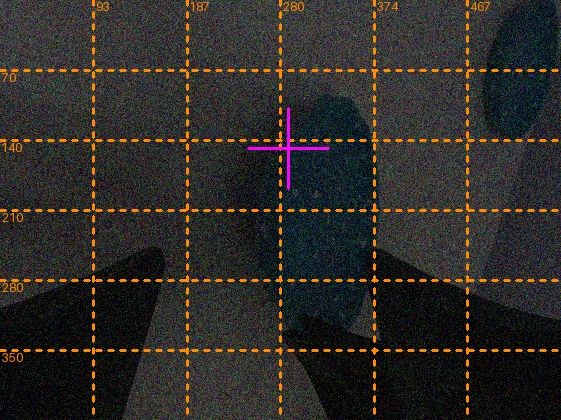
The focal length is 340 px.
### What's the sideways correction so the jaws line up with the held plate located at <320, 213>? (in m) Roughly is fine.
My estimate is 0.04 metres right.

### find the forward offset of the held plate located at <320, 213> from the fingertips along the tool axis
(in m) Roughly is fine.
About 0.10 metres.

